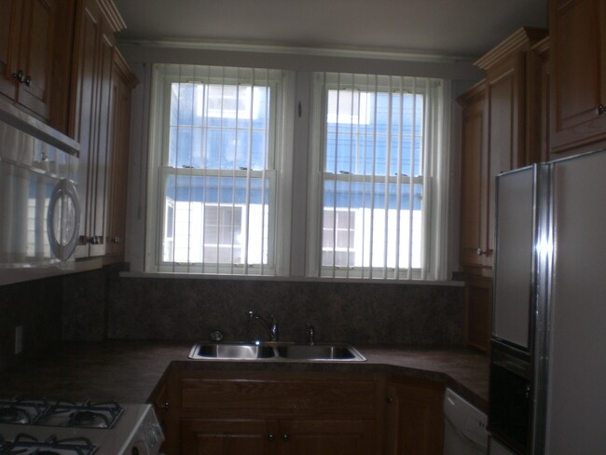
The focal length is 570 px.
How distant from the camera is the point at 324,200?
3.26 metres

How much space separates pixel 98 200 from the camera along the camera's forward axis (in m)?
2.36

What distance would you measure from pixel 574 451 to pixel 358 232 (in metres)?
1.87

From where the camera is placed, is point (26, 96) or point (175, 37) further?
point (175, 37)

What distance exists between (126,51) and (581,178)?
2530 millimetres

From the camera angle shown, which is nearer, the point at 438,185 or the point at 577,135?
the point at 577,135

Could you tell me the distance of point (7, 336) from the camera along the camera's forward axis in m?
2.36

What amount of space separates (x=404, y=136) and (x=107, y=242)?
1733 millimetres

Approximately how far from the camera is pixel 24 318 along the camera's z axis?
2541mm

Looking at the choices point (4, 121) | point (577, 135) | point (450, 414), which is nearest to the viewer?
point (4, 121)

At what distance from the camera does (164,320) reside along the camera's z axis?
319 cm

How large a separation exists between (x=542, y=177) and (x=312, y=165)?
174 centimetres

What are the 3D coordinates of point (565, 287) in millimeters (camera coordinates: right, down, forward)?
(723, 166, 1577)

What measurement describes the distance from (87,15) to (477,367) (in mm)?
2232

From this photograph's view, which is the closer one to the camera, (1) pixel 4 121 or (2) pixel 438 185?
(1) pixel 4 121

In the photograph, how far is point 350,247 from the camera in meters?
3.23

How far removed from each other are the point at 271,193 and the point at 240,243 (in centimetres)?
35

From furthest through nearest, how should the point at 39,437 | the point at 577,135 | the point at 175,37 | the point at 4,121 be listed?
1. the point at 175,37
2. the point at 577,135
3. the point at 39,437
4. the point at 4,121

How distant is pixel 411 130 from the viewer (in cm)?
330

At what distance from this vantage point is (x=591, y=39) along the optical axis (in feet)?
5.95

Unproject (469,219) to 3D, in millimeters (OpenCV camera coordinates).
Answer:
(906, -43, 3115)

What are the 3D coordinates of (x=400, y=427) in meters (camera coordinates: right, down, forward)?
(0.45, 0.92, 2.63)

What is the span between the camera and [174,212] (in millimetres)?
3184
